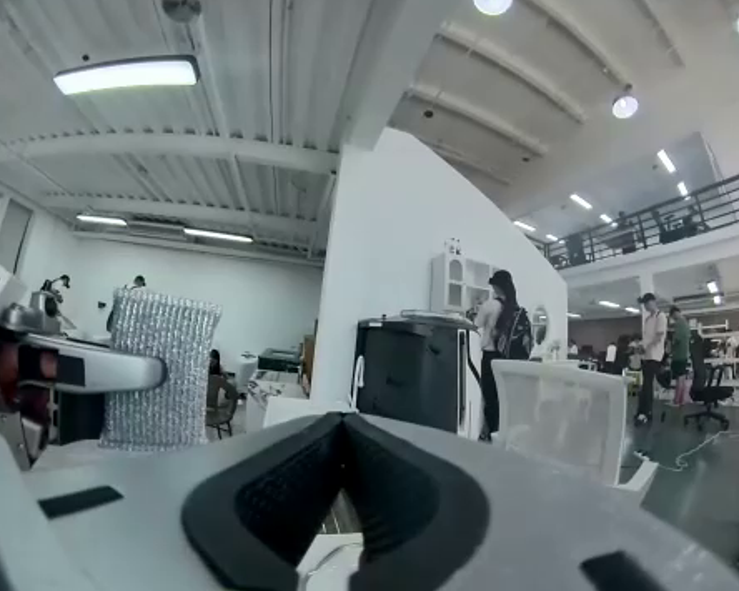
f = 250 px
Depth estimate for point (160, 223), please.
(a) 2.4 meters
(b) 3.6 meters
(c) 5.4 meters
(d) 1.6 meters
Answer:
(b) 3.6 meters
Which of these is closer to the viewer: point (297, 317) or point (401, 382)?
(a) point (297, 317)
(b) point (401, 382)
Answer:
(b) point (401, 382)
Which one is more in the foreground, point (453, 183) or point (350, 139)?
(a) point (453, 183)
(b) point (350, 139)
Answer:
(b) point (350, 139)
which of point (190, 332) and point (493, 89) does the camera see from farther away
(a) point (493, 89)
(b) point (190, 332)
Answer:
(a) point (493, 89)
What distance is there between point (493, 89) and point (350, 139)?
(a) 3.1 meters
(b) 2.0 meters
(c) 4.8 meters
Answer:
(c) 4.8 meters
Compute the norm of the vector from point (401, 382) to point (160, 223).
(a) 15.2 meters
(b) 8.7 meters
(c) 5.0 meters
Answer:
(c) 5.0 meters
